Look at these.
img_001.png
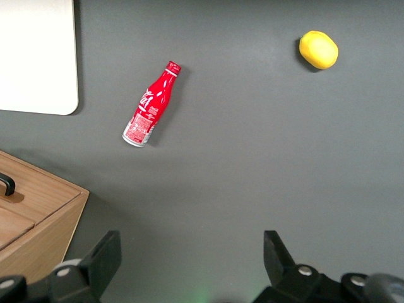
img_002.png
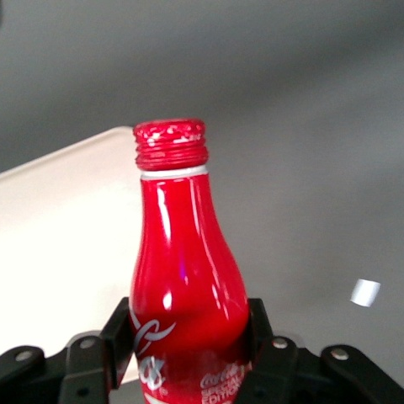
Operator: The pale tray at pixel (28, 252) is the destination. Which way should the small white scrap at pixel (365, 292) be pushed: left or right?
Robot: left
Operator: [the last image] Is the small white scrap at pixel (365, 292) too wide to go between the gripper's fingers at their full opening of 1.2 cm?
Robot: Yes
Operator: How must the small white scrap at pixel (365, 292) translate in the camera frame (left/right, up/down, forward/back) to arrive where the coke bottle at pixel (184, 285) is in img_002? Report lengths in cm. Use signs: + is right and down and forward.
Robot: (-17.7, -6.8, -23.3)
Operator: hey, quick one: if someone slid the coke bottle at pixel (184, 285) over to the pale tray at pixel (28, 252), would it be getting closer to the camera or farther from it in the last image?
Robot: farther
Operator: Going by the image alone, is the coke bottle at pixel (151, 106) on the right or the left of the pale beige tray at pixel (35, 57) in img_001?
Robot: right
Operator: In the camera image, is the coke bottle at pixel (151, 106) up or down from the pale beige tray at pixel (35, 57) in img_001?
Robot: down
